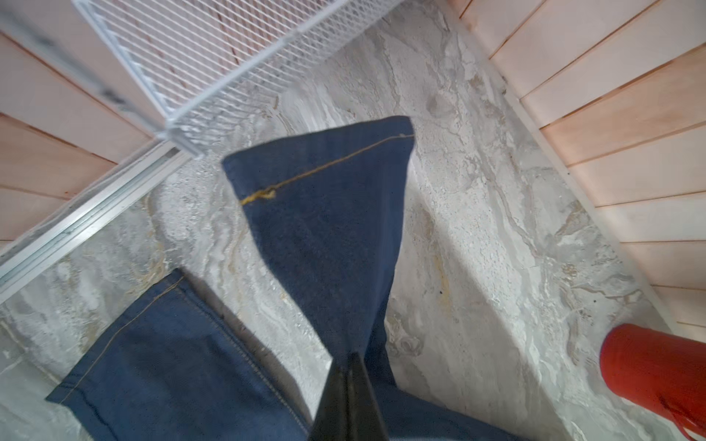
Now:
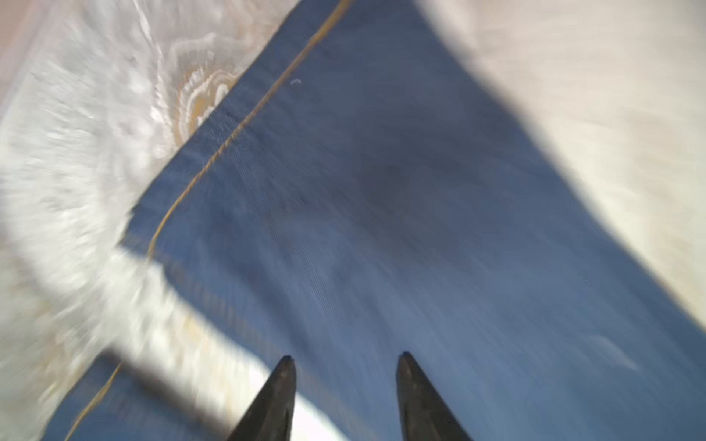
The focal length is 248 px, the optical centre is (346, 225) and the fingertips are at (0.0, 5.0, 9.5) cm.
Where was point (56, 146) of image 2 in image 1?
[197, 177]
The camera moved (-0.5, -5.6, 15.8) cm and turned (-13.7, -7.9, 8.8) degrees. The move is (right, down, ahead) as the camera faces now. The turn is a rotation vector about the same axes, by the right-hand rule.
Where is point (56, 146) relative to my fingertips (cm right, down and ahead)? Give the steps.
Same point in image 1: (197, 177)
Lens distortion: small
Without the rotation = (197, 177) rotated by (13.7, 7.9, -8.8) degrees = (223, 139)
Disparity in x = 223 - 56 = 167 px
Pixels from centre = 223 - 346 = -123 px
Depth = (focal length * move right - pixels from centre * move ahead) / disparity = (248 * (-0.5) - (-123) * 15.8) / 167 = (-124 - (-1943.4)) / 167 = 1819.4 / 167 = 10.9 cm
Right of the camera: about -12.8 cm
Down from the camera: about -3.3 cm
Offset = (right, down, depth) - fingertips = (-12.8, -3.3, 10.9) - (0.0, 5.0, 9.5) = (-12.8, -8.3, 1.4) cm
Between the fingers? no
